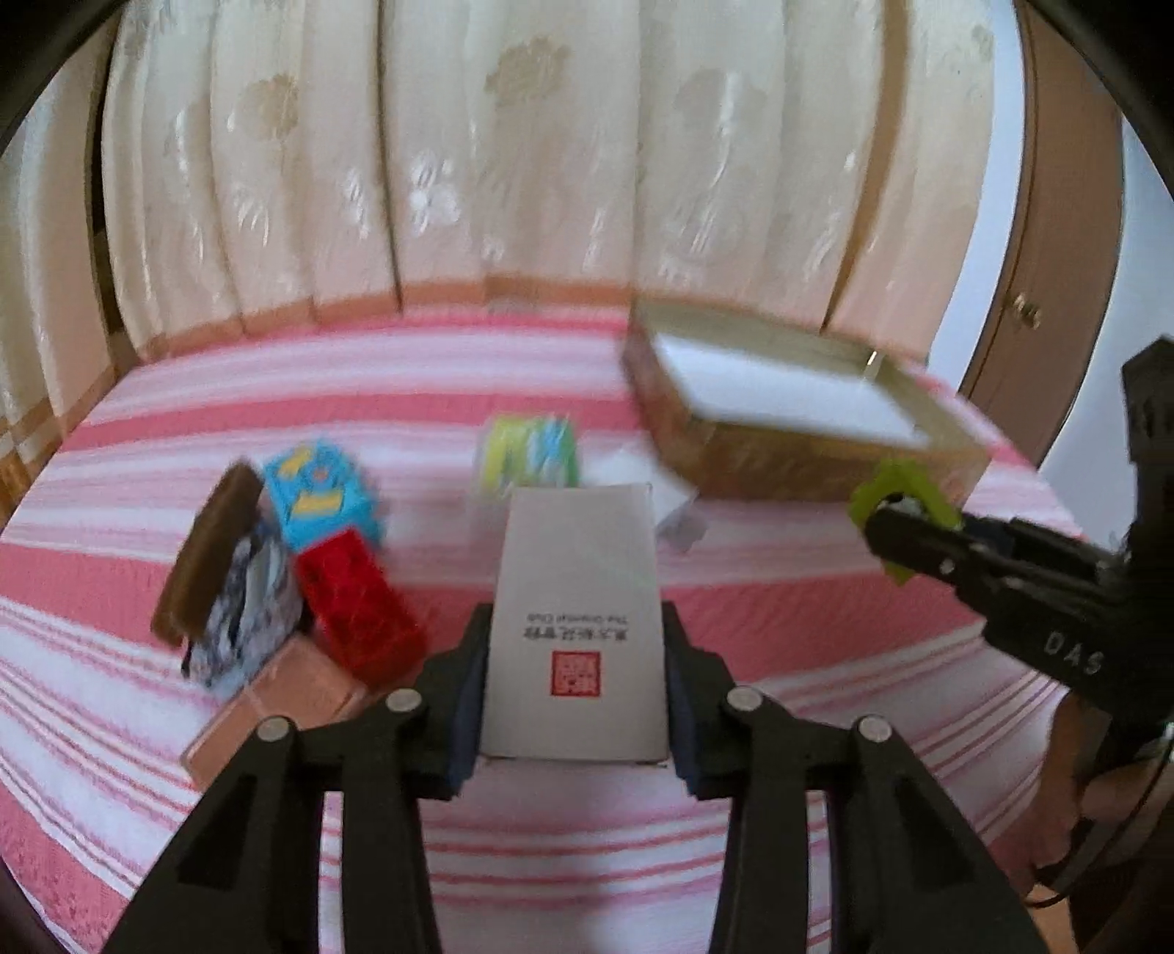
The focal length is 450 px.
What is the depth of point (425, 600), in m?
0.179
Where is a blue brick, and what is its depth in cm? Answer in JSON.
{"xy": [320, 496], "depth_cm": 17.5}
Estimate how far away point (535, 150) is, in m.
0.329
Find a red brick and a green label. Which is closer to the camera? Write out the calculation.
Red brick: at (356, 613), depth ≈ 14.6 cm
Green label: at (529, 456), depth ≈ 21.7 cm
Depths: 14.6 < 21.7
Closer: red brick
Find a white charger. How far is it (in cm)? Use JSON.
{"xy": [676, 507], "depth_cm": 20.9}
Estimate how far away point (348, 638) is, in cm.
13.9
